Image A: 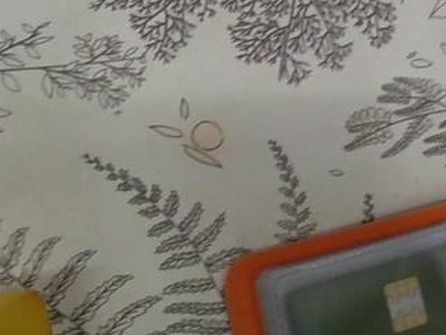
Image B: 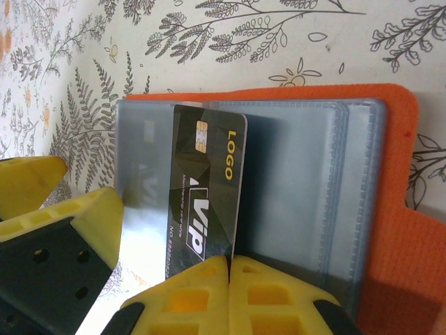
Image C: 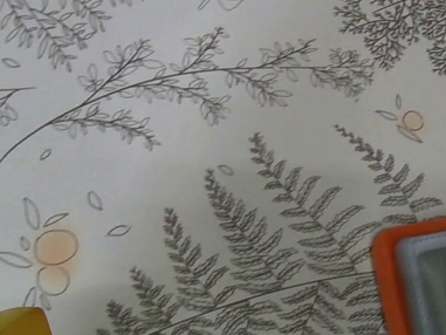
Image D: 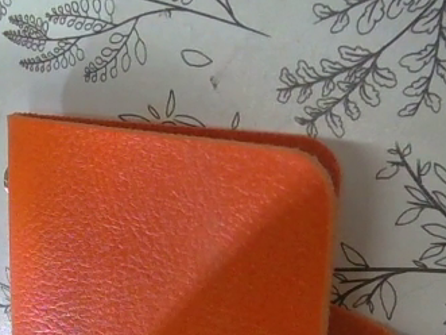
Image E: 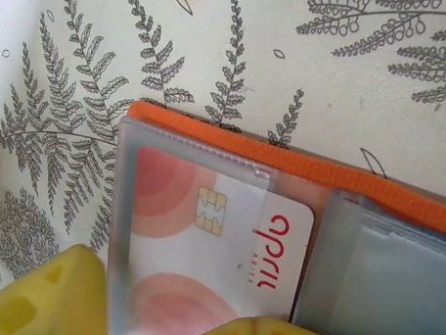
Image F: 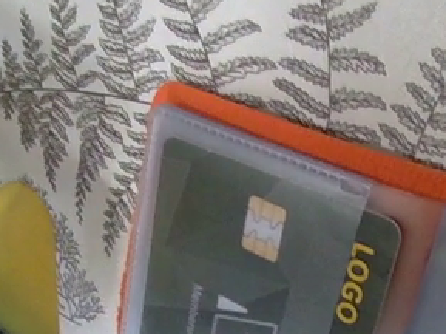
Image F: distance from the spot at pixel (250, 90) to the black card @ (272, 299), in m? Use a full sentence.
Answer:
distance from the spot at pixel (250, 90) to the black card @ (272, 299) is roughly 0.043 meters
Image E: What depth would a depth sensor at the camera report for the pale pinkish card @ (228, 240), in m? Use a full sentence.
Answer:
The distance between the lens and the pale pinkish card @ (228, 240) is 0.097 meters.
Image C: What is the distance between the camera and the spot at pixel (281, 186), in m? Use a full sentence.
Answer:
The spot at pixel (281, 186) is at a depth of 0.151 meters.
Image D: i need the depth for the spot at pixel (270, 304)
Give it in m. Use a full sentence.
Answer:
The spot at pixel (270, 304) appears at a camera distance of 0.084 meters.
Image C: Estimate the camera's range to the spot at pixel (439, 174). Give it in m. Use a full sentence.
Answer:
The z-distance from the camera to the spot at pixel (439, 174) is 0.152 meters.
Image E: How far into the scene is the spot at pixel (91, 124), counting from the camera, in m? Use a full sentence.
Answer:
From where the picture was taken, the spot at pixel (91, 124) is about 0.138 meters away.
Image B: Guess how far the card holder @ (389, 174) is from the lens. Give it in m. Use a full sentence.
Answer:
The camera depth at the card holder @ (389, 174) is 0.070 meters.
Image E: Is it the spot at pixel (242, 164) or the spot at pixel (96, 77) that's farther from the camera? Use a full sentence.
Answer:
Between the spot at pixel (242, 164) and the spot at pixel (96, 77), the greater distance from the camera belongs to the spot at pixel (96, 77).
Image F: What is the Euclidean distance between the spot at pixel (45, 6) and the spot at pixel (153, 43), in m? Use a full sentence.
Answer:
Going straight from the spot at pixel (45, 6) to the spot at pixel (153, 43) covers 0.039 meters.
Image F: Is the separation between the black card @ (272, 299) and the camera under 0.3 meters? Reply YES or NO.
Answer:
YES
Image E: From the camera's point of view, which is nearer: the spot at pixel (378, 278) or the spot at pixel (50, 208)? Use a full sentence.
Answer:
Weighing the spot at pixel (378, 278) against the spot at pixel (50, 208) for camera distance, the nearer is the spot at pixel (378, 278).
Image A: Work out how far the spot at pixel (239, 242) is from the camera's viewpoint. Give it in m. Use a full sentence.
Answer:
The z-distance from the camera to the spot at pixel (239, 242) is 0.130 meters.
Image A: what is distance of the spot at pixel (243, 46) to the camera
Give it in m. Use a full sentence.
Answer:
The spot at pixel (243, 46) is at a depth of 0.135 meters.
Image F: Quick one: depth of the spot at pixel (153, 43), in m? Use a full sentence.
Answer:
The estimated depth of the spot at pixel (153, 43) from the camera is 0.139 meters.
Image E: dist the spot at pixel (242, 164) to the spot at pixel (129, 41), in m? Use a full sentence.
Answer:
From the spot at pixel (242, 164) to the spot at pixel (129, 41) it is 0.057 meters.
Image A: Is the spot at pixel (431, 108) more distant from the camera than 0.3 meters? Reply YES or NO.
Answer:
NO
